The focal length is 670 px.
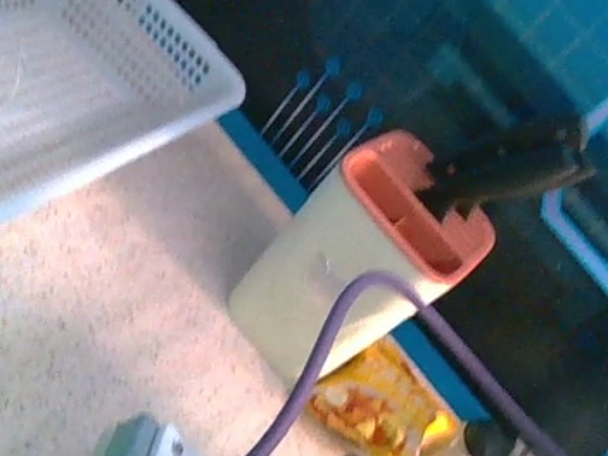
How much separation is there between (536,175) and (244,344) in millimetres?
300

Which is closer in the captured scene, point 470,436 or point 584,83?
point 470,436

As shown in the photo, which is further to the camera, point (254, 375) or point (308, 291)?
point (254, 375)

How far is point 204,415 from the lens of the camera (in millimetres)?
554

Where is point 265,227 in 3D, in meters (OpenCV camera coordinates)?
(-0.042, 0.000, 0.734)

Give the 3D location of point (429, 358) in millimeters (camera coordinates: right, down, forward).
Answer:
(146, 153, 774)

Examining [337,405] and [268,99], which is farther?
[268,99]

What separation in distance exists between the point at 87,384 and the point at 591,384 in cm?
50.6

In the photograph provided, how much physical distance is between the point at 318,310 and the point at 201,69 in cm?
28.3

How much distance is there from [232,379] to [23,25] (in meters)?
0.42

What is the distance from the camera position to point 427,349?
78.0 cm

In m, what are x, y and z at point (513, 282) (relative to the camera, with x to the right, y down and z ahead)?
(0.223, 0.058, 0.709)

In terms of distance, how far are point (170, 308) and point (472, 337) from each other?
0.35m

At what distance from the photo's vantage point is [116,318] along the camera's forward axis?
56.4 cm

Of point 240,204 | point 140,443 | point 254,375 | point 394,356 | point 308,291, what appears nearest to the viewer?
point 140,443

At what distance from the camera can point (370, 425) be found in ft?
1.95

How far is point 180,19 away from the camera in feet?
2.24

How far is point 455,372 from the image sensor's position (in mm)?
780

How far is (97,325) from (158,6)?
13.09 inches

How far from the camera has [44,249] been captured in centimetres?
56.5

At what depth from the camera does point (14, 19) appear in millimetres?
693

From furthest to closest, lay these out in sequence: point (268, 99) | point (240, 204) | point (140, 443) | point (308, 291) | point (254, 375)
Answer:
point (268, 99) > point (240, 204) > point (254, 375) > point (308, 291) > point (140, 443)

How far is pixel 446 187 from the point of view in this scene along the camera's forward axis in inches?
21.01
